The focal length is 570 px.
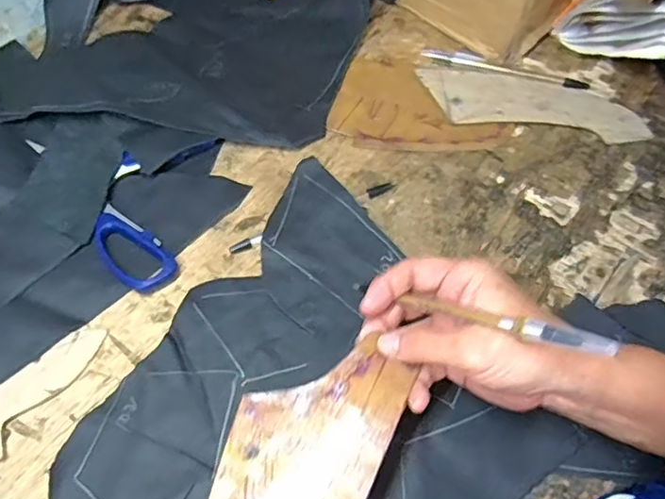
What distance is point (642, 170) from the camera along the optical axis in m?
0.468

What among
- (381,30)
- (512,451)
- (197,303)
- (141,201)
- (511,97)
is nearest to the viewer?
(512,451)

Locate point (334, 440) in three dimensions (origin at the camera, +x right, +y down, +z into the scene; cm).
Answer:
(0.1, 10.1, 29.6)

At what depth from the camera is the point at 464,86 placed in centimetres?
51.7

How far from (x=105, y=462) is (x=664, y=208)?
1.462 feet

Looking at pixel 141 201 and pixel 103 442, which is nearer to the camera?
pixel 103 442

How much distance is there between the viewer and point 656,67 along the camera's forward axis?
513 mm

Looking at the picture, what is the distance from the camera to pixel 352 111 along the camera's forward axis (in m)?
0.504

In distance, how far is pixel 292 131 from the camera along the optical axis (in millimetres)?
488

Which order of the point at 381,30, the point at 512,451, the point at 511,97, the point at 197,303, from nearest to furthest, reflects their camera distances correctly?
the point at 512,451, the point at 197,303, the point at 511,97, the point at 381,30

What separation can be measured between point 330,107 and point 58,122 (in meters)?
0.229

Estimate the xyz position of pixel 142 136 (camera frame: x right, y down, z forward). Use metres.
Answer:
(-0.155, -0.092, 0.472)

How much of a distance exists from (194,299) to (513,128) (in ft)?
0.988

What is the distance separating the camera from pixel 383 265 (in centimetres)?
41.6

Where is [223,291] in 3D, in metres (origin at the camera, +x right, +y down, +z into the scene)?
(-0.079, 0.030, 0.409)

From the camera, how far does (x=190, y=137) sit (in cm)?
47.5

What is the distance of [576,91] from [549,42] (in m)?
0.062

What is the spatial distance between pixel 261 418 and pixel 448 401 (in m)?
0.128

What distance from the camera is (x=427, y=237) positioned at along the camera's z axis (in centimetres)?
43.6

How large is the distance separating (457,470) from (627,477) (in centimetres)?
10.4

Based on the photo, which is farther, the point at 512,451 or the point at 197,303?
the point at 197,303

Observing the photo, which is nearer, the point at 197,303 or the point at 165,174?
the point at 197,303

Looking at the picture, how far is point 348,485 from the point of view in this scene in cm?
28.5
